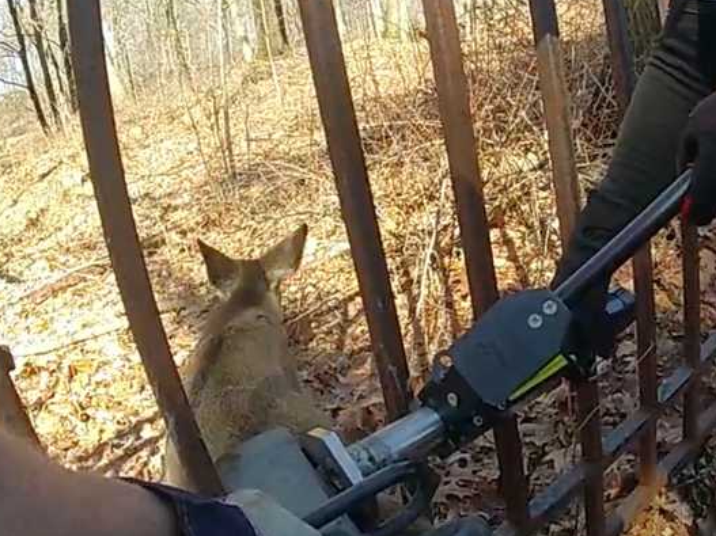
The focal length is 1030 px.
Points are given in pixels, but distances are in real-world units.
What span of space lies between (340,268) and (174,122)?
307 centimetres

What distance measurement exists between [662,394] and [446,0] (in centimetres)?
138

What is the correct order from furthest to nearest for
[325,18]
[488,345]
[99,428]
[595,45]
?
[595,45] → [99,428] → [325,18] → [488,345]

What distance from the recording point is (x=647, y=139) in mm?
2084

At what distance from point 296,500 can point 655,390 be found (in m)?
1.62

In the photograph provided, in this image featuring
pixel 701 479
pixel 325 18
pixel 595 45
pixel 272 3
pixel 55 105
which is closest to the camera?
pixel 325 18

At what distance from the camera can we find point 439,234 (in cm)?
469

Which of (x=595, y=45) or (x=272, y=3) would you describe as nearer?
(x=595, y=45)

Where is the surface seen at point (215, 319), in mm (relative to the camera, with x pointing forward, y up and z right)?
(3717, -184, -508)

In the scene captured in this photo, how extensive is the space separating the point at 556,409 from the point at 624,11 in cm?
139

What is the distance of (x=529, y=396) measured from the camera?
156 cm

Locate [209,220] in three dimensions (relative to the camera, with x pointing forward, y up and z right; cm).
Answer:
(681, 31, -97)

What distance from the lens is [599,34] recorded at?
558 cm

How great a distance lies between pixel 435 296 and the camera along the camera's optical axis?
4512 mm

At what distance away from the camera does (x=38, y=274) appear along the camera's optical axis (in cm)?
672

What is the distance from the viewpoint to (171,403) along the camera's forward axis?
5.60 ft

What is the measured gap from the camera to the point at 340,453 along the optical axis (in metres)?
1.42

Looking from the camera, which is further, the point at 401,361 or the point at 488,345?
the point at 401,361

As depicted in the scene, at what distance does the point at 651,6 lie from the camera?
5727 mm

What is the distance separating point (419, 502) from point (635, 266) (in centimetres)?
129

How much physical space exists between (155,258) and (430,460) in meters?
5.06

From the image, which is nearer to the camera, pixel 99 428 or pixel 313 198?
pixel 99 428

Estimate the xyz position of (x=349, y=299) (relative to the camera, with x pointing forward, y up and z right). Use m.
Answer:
(5.14, -0.16, -0.04)
